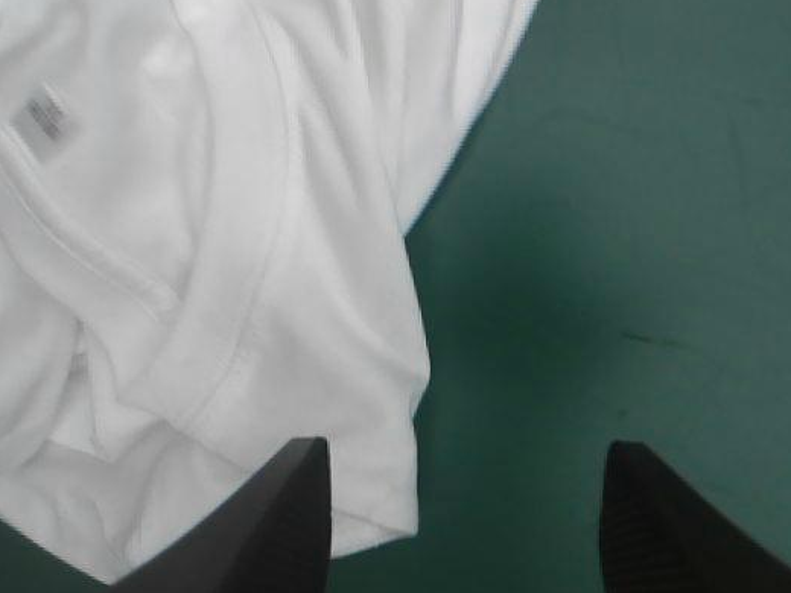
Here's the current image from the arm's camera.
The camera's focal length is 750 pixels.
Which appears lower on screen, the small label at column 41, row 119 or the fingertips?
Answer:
The fingertips.
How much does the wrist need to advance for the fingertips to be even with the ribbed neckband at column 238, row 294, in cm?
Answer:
9.6
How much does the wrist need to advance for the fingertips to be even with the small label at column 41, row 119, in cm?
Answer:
9.1
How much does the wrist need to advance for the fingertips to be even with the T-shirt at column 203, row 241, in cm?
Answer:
9.8
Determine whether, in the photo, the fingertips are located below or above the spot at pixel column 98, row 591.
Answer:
Above.
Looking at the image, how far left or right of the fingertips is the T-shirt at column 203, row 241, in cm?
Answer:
left 7.2
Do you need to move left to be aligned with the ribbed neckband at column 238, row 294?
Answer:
Yes.
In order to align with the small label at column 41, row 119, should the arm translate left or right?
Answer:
left
